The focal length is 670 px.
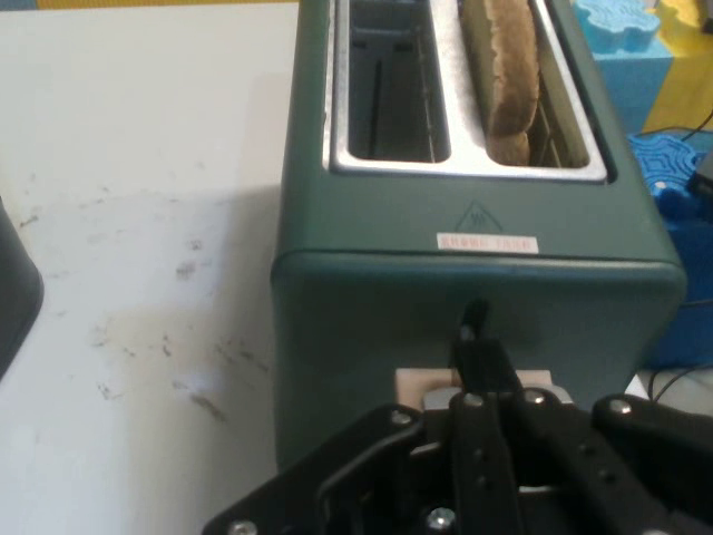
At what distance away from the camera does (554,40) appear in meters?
0.284

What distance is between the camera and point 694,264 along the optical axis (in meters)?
0.852

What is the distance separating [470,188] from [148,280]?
23.2cm

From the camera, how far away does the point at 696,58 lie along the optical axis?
107.3 cm

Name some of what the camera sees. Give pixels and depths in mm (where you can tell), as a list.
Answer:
- lever [421,388]
- bread [506,67]: 221 mm

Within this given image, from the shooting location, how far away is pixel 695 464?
0.127 m

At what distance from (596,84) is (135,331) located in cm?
25.6

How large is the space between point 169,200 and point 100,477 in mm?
184

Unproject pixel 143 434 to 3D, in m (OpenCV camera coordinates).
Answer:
(-0.102, 0.080, 0.324)

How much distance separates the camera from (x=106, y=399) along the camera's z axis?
335mm

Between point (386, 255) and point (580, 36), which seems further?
point (580, 36)

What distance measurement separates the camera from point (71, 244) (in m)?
0.401

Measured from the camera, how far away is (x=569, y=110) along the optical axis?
25.4cm

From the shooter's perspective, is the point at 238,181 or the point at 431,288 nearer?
the point at 431,288

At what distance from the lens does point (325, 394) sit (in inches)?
9.63

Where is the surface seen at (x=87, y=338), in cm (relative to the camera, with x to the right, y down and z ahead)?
(-14.2, 3.8, 35.8)

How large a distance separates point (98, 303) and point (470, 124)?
236 millimetres

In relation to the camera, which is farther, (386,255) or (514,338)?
(514,338)
